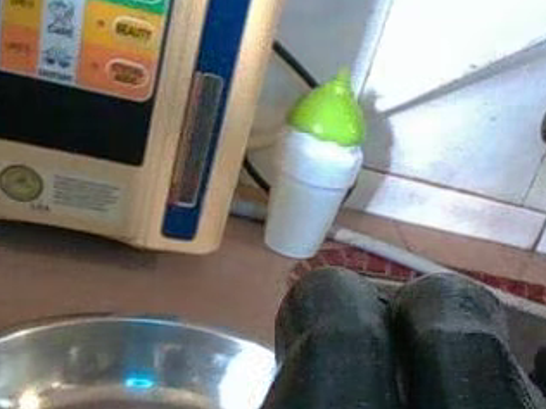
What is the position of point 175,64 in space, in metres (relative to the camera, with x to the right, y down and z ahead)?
(-0.044, -0.063, 0.330)

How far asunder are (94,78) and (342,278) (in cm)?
25.7

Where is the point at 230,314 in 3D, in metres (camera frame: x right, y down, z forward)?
(-0.022, 0.060, 0.372)

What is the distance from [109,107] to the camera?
0.334 m

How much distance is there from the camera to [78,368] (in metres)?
0.263

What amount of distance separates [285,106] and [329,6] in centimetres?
7.4

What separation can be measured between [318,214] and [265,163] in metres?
0.082

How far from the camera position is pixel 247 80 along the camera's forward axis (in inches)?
13.36

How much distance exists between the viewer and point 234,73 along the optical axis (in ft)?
1.102

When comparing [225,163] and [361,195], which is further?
[361,195]

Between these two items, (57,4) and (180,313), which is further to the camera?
(180,313)

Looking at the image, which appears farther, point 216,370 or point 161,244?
point 161,244

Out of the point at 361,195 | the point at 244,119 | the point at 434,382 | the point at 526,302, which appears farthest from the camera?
the point at 361,195

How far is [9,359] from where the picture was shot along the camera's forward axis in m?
0.250

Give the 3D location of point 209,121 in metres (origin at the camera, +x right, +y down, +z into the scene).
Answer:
(-0.030, -0.039, 0.344)

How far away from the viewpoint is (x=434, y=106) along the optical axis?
528 mm

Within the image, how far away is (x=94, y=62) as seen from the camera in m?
0.325

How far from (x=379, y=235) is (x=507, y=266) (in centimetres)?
11.1

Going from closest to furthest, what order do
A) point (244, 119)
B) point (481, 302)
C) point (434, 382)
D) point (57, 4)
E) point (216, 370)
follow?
point (434, 382) < point (481, 302) < point (216, 370) < point (57, 4) < point (244, 119)

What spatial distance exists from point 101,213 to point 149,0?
0.105 m

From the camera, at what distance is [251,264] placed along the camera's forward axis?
427mm

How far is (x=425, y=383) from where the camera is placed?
0.226 ft

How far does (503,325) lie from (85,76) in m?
0.274
